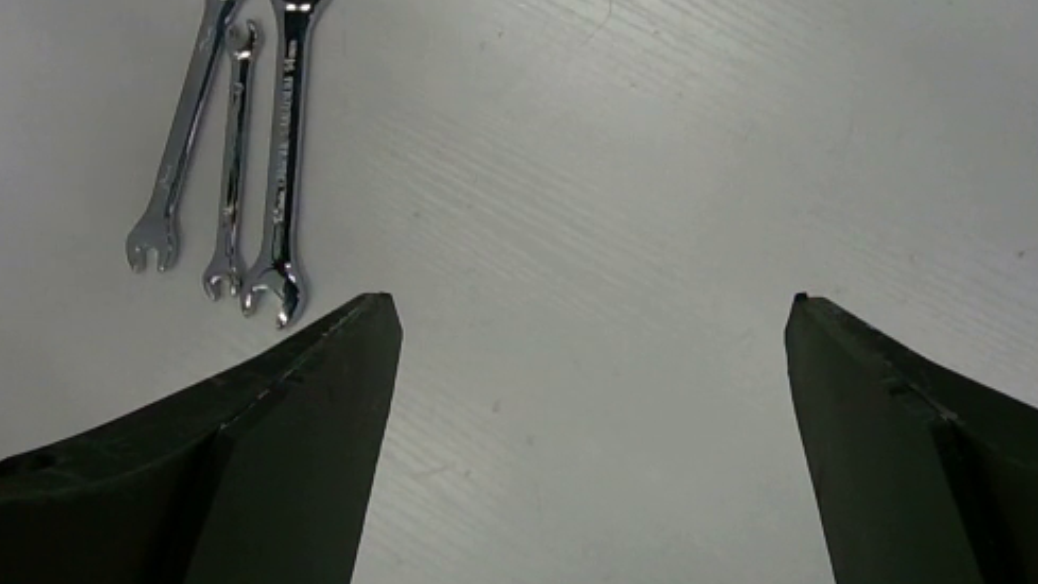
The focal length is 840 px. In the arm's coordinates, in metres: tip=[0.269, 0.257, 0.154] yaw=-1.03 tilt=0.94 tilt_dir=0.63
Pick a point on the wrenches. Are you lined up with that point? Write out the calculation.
Wrenches: at (287, 115)
Going straight down, the gripper lands at: (646, 288)
Offset right in the picture ≈ -0.135 m
Offset up in the picture ≈ 0.066 m
Picture right, in the arm's axes = (cos(yaw), sin(yaw)) = (cos(-1.03), sin(-1.03)) = (0.515, -0.857)
Picture up, in the arm's axes = (-sin(yaw), cos(yaw)) = (0.857, 0.515)
Move = offset right · picture right + offset up · picture up = -0.135 · (0.515, -0.857) + 0.066 · (0.857, 0.515) = (-0.013, 0.150) m
Target = tip + move = (0.269, 0.257) + (-0.013, 0.150) = (0.256, 0.407) m
Distance to move = √((-0.013)² + 0.150²) = 0.151 m
Lined up (within 0.02 m)? 0.151 ≥ 0.02, so no
